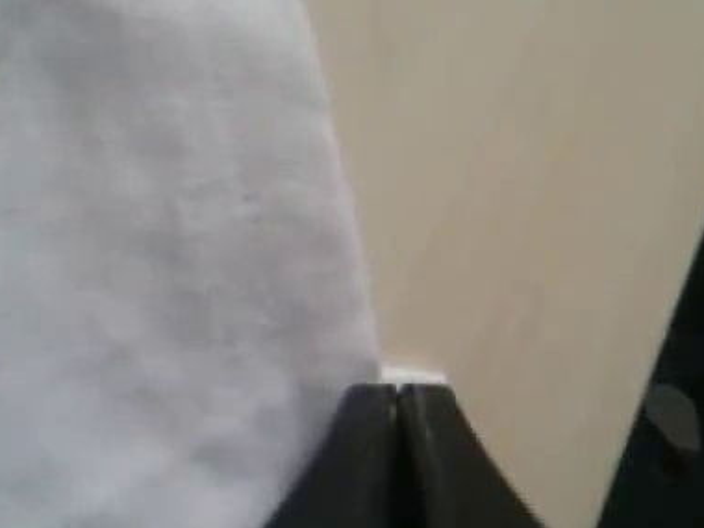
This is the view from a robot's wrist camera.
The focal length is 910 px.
Looking through the camera, the spot at pixel (527, 456) is about 16 cm away.
As the crow flies, the spot at pixel (341, 352) to the spot at pixel (582, 365) is 5 cm.
From the viewpoint of this photo, the spot at pixel (475, 484) is 9 cm away.
Measured from the camera, the spot at pixel (582, 271) is 15 cm away.
In this image, the depth of the spot at pixel (97, 336) is roughly 11 cm.
Of the two, the spot at pixel (582, 365) and the spot at pixel (467, 477), the one nearest the camera is the spot at pixel (467, 477).
The distance from the spot at pixel (582, 271) to the spot at pixel (97, 336) is 8 cm.
Measured from the camera, the spot at pixel (341, 352) is 13 cm away.
